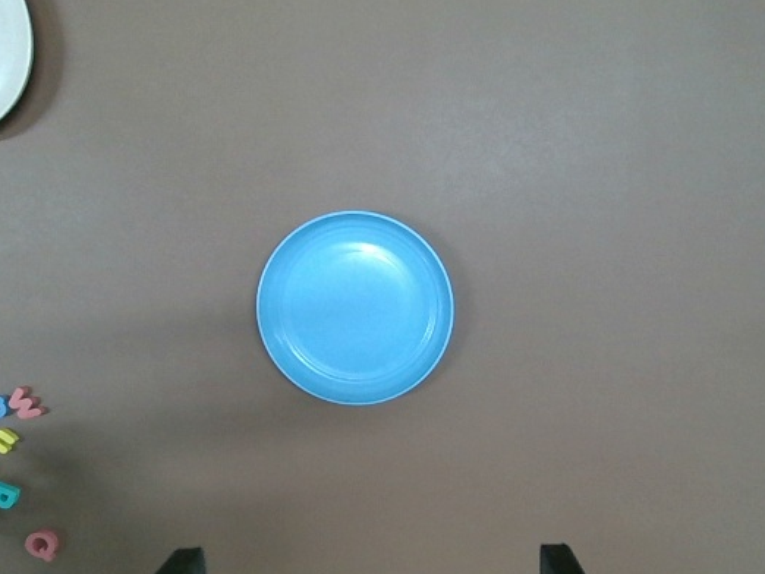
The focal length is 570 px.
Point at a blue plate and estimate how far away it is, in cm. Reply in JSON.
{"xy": [355, 302], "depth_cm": 58.7}
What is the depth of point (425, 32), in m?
0.535
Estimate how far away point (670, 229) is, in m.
0.580
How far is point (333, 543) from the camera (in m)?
0.656
